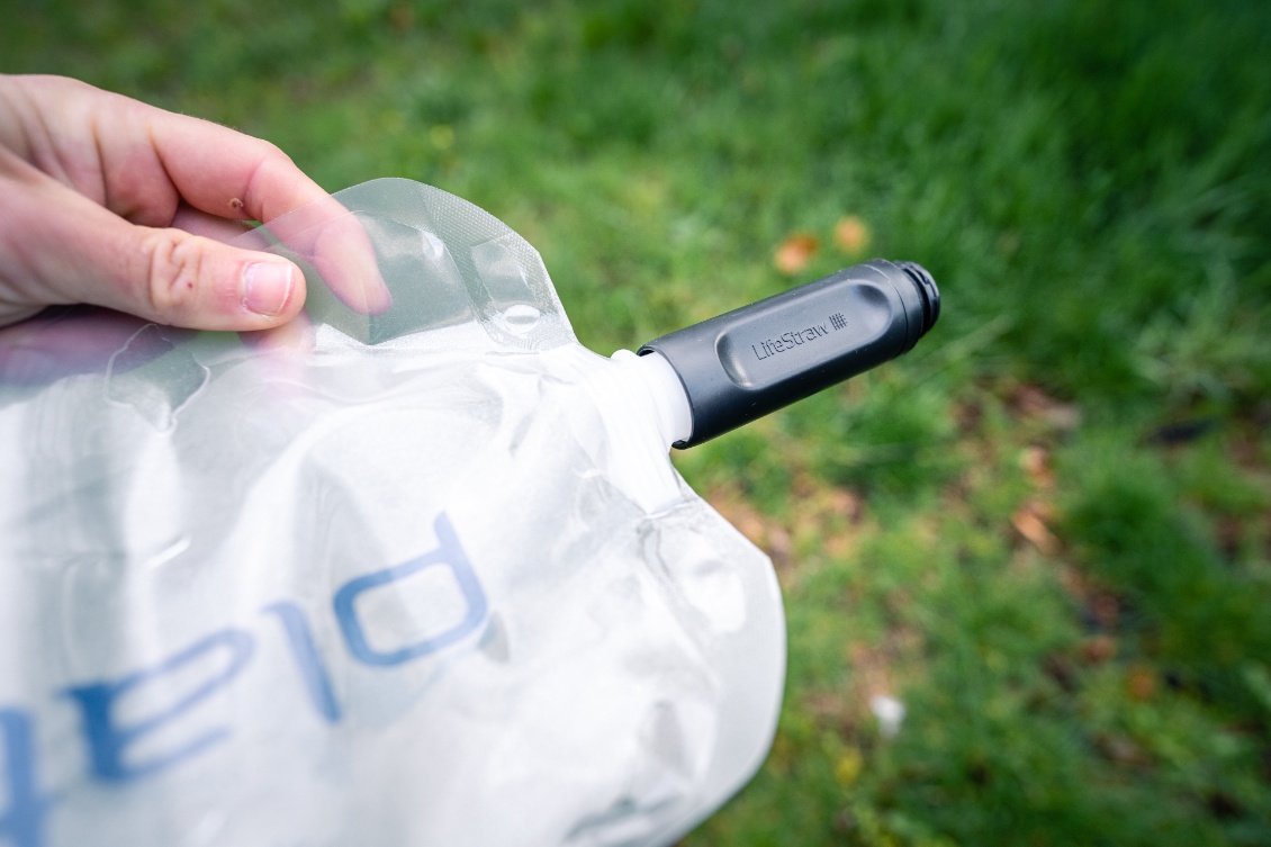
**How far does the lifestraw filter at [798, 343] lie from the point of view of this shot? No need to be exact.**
approx. 30 centimeters

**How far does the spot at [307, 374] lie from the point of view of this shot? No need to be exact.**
approx. 28 centimeters

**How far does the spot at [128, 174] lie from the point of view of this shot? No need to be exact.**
approx. 38 centimeters

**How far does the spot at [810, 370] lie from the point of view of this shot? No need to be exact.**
approx. 30 centimeters

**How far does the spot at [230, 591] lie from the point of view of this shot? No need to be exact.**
approx. 23 centimeters

